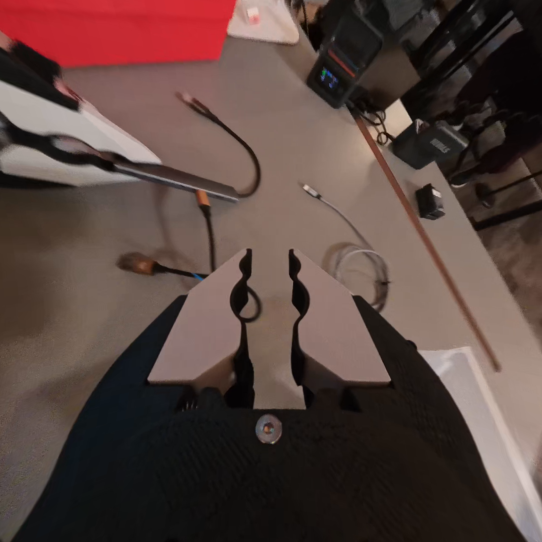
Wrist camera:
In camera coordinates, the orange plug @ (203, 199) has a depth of 22 centimeters.
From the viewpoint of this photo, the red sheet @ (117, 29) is 23 centimeters away.
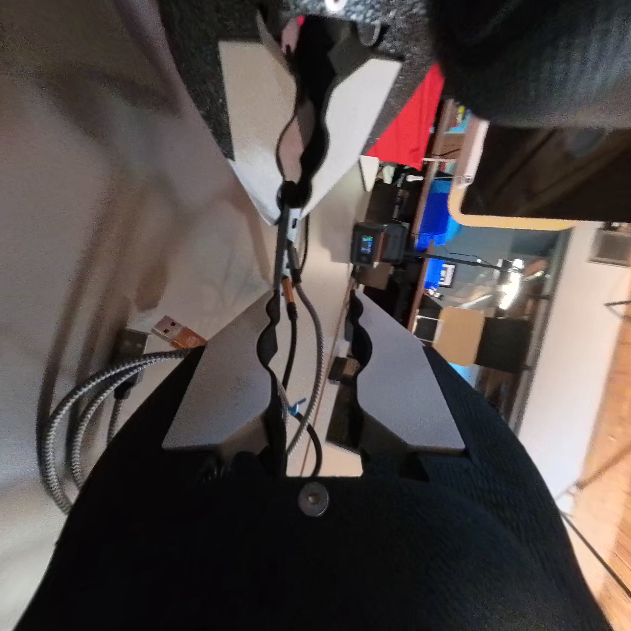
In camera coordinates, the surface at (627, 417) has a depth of 287 centimeters.
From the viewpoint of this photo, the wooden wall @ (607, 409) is 294 centimeters away.
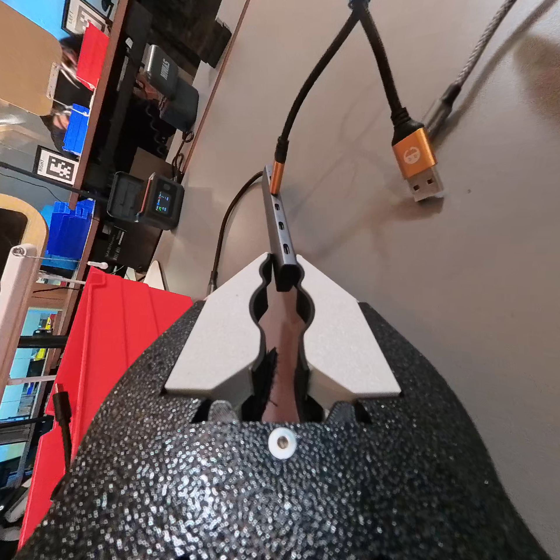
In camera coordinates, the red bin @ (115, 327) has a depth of 18 centimeters.
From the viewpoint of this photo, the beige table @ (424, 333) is 11 centimeters away.
